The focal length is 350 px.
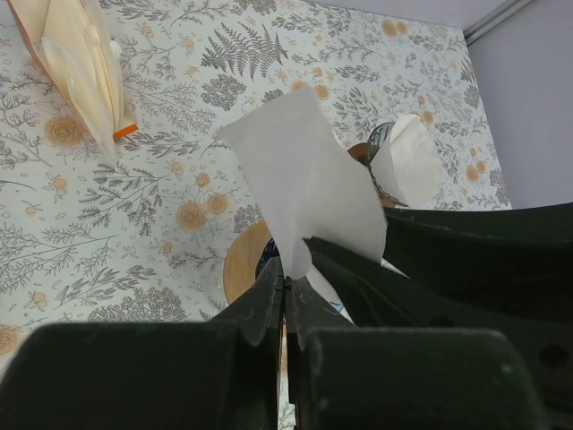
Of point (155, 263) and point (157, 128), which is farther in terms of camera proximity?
point (157, 128)

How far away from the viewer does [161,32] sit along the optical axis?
1.639 feet

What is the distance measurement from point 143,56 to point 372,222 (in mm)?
469

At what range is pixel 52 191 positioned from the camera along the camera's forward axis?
405 mm

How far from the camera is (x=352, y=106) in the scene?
0.639m

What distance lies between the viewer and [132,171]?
44.8 cm

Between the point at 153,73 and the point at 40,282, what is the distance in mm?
304

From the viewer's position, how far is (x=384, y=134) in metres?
0.413

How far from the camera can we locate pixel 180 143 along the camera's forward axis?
1.584 ft

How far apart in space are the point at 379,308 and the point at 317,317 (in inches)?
2.65

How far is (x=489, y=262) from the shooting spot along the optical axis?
0.139 metres

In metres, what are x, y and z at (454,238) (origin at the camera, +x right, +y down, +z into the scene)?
(0.068, 0.008, 0.142)

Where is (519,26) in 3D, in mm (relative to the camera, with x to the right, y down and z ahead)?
(518, -428, 772)

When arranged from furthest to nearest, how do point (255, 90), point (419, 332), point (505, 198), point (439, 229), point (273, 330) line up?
point (505, 198) → point (255, 90) → point (439, 229) → point (273, 330) → point (419, 332)

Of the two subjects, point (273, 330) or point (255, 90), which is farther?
point (255, 90)

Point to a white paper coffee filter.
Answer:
[304, 193]

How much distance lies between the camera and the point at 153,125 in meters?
0.471

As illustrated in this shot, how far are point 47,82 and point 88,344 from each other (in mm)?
508
